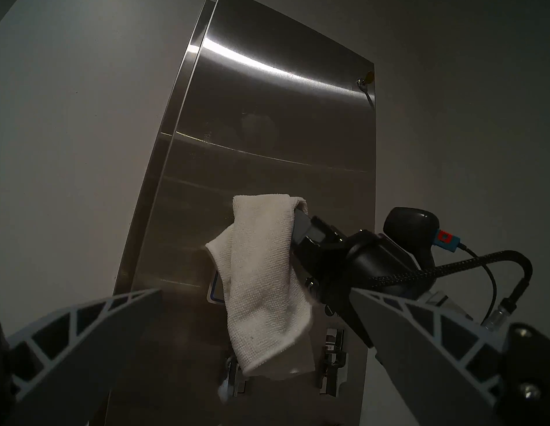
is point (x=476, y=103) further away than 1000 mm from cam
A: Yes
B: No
B: No
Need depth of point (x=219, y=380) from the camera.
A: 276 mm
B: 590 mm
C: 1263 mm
A: 276 mm
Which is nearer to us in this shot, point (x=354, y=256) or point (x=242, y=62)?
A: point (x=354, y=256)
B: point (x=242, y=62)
A: point (x=354, y=256)
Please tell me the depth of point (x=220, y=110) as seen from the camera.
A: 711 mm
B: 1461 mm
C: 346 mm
C: 346 mm
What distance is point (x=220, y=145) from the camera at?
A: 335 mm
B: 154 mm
A: 335 mm
